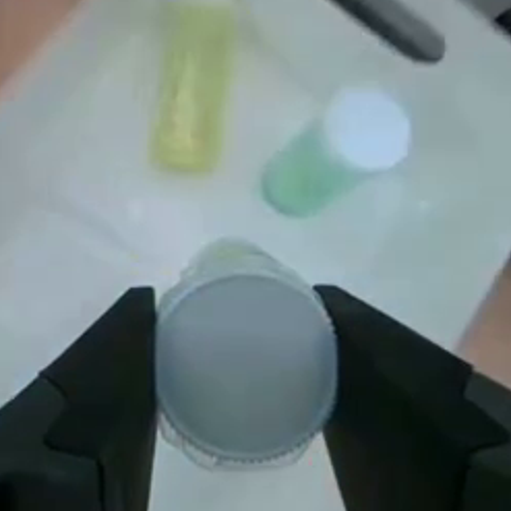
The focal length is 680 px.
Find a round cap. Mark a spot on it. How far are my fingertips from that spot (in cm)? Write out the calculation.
Where the fingertips would meet: at (246, 324), depth ≈ 10.9 cm
Round cap: at (247, 340), depth ≈ 8.9 cm
Forward = object depth - fingertip depth = 8.9 - 10.9 = -2.0 cm
Right of the fingertips ≈ -0.2 cm
Down from the fingertips ≈ -0.1 cm
Straight-line distance = √(forward² + right² + down²) = √((-2.0)² + (-0.2)² + (-0.1)²) = 2.0 cm
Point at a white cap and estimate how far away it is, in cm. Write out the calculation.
Position in the image: (367, 123)
Edge pixels: (323, 130), (410, 130)
Size in pixels = 410 - 323 = 87 px
True size ≈ 2.6 cm
Depth = focal length × true size / size in pixels = 680 × 2.6 / 87 = 20.3 cm
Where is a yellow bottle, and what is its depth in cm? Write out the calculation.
Position in the image: (187, 133)
Edge pixels: (163, 75), (228, 82)
Size in pixels = √((228 - 163)² + (82 - 75)²) = 65 px
True size ≈ 2.4 cm
Depth = focal length × true size / size in pixels = 680 × 2.4 / 65 = 25.1 cm
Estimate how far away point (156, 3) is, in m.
0.240
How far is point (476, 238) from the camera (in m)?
0.196
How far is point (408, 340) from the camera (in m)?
0.085
